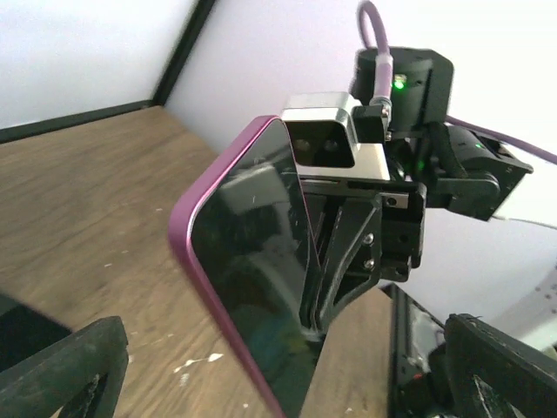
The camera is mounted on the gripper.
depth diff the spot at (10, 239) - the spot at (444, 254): -39.4 cm
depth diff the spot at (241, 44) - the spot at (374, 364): 11.8 cm
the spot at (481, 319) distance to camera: 82.4 cm
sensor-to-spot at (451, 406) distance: 50.0 cm
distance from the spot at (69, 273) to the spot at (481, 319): 87.3 cm
